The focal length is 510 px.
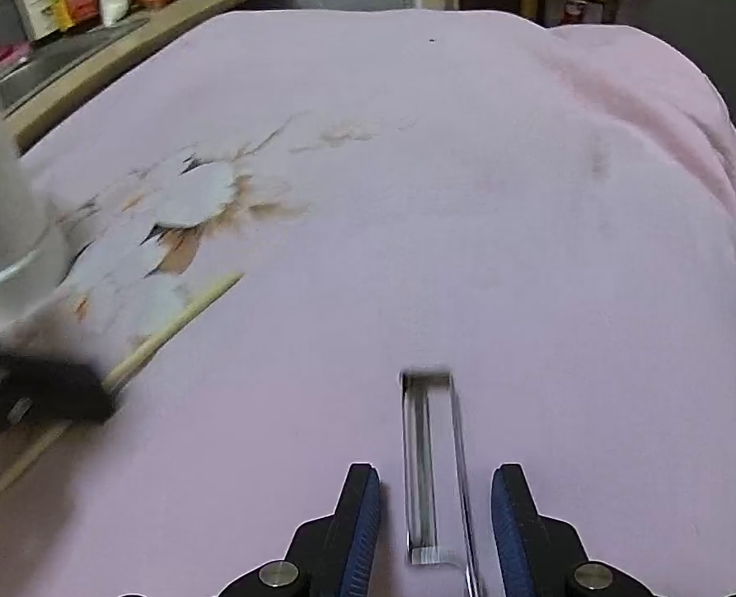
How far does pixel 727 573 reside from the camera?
0.093 metres

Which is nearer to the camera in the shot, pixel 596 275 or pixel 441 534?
pixel 441 534

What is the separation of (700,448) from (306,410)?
0.118 metres

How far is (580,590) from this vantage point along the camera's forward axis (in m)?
0.064

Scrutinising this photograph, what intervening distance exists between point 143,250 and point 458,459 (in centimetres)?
16.7

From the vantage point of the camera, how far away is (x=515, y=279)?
175 millimetres

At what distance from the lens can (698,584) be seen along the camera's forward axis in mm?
93

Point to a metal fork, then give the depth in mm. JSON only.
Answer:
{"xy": [430, 458], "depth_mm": 133}

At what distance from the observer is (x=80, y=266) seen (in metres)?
0.219

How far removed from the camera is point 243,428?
0.490 feet

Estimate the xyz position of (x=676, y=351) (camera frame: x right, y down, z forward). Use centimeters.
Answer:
(9.9, 1.5, 14.1)

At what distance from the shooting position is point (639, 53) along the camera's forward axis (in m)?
0.279

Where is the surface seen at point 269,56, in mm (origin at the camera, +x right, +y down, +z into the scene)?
(-81, -190, 362)

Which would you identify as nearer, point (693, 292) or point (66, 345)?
point (693, 292)

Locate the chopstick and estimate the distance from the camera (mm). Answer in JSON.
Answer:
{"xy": [179, 326], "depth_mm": 184}

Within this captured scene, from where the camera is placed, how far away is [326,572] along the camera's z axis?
77 millimetres

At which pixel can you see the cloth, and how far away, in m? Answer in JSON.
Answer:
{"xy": [517, 211], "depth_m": 0.200}

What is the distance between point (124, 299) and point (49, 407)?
66mm

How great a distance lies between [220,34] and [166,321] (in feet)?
1.187

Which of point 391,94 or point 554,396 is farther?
point 391,94
